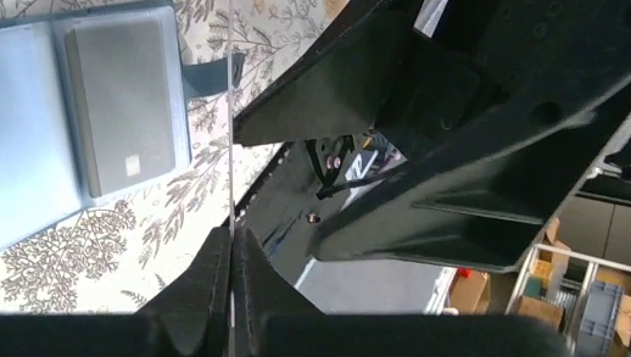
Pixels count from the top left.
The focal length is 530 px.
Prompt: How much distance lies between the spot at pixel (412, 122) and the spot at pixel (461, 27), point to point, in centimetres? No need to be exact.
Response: 4

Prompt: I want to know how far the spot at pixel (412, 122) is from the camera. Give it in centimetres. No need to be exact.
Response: 24

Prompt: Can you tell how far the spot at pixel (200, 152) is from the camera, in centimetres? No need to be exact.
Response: 35

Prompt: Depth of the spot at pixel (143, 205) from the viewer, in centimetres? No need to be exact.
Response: 31

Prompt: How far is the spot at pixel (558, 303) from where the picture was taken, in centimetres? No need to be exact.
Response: 401

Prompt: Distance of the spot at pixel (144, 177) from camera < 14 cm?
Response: no

